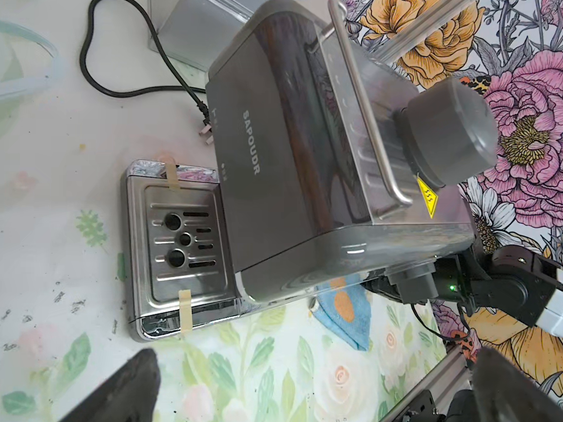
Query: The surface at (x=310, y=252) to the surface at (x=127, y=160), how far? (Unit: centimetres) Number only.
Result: 30.1
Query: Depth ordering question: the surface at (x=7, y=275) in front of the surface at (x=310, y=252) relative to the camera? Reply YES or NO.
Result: NO
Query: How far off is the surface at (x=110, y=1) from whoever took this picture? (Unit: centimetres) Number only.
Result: 44.0
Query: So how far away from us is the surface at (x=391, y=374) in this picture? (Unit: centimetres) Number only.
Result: 55.7
